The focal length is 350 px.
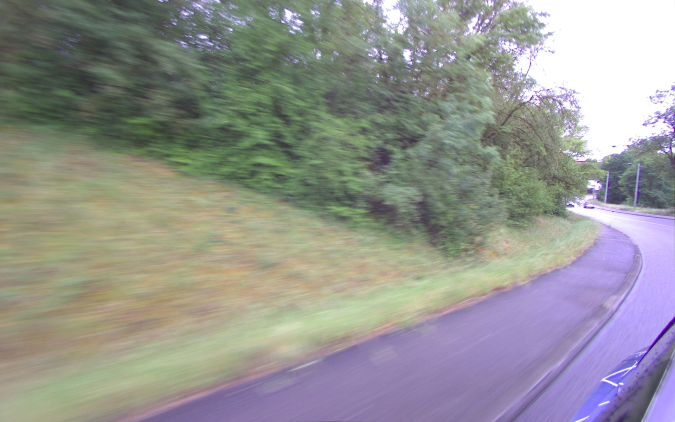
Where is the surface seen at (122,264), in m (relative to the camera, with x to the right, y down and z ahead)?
(-2.74, 0.72, 4.53)

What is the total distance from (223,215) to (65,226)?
2423 mm

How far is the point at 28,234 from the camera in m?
4.47

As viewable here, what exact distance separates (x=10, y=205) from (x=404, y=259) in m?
6.71

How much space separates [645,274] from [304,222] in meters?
7.78

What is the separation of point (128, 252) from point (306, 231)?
10.8 feet

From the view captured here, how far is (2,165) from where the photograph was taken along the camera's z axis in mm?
5537

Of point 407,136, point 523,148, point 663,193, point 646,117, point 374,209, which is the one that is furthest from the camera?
point 663,193

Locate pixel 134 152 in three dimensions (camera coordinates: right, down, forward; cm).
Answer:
(-432, -114, 761)

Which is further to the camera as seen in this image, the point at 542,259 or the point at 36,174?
the point at 542,259

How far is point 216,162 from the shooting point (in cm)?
795

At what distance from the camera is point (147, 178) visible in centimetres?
686

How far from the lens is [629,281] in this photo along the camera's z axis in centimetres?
679

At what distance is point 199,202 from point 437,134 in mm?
5543

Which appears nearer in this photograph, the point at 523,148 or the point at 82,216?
the point at 82,216

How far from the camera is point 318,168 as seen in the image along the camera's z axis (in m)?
8.73

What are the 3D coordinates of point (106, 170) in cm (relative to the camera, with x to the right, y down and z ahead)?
(-428, -67, 660)

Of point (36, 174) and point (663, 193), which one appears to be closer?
point (36, 174)

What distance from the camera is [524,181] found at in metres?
17.2

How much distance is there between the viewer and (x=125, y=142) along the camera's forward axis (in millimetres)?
7666

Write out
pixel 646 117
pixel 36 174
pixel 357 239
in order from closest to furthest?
pixel 36 174
pixel 357 239
pixel 646 117

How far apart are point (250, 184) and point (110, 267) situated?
3915 mm

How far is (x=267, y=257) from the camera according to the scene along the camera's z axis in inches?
227
